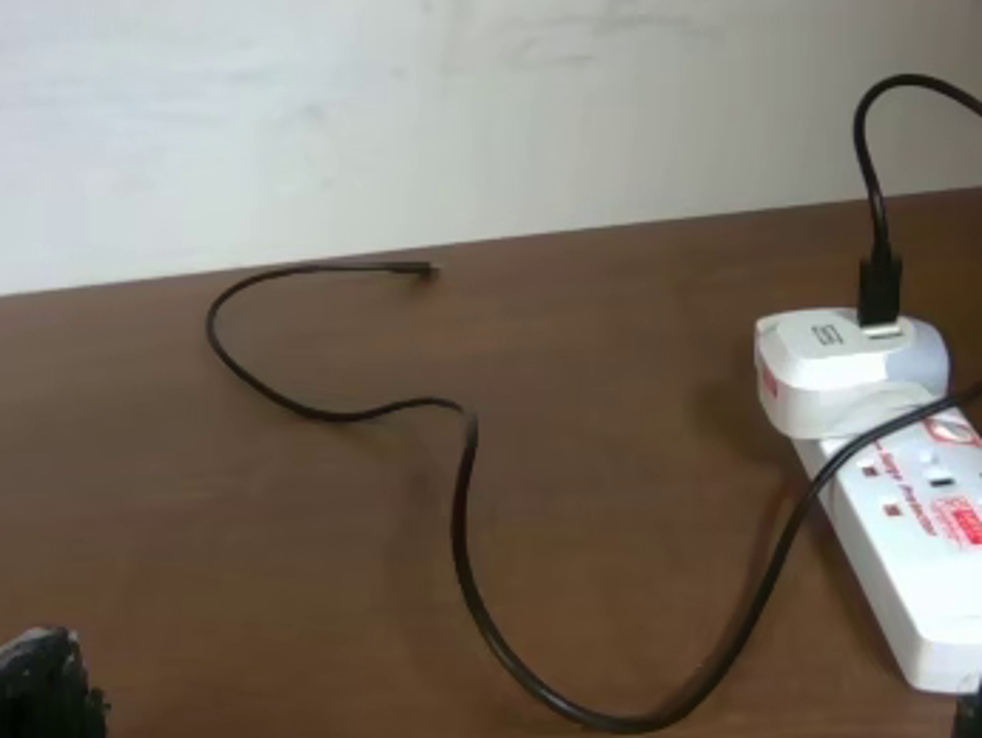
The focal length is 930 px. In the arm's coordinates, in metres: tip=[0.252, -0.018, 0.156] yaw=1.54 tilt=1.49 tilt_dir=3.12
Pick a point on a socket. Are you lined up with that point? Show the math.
Socket: pixel (952, 554)
Spot straight below the gripper: below the image
Error right in the image ≈ 0.119 m
Error up in the image ≈ 0.164 m
Image right, in the arm's axes = (cos(yaw), sin(yaw)) = (cos(1.54), sin(1.54)) = (0.031, 1.000)
Image up, in the arm's axes = (-sin(yaw), cos(yaw)) = (-1.000, 0.031)
Move = error right × image right + error up × image up = 0.119 × (0.031, 1.000) + 0.164 × (-1.000, 0.031) = (-0.160, 0.124) m
New position = tip + move = (0.252, -0.018) + (-0.160, 0.124) = (0.092, 0.106) m
Length of the move = √((-0.160)² + 0.124²) = 0.202 m
Lined up (within 0.02 m)? 0.202 ≥ 0.02, so no
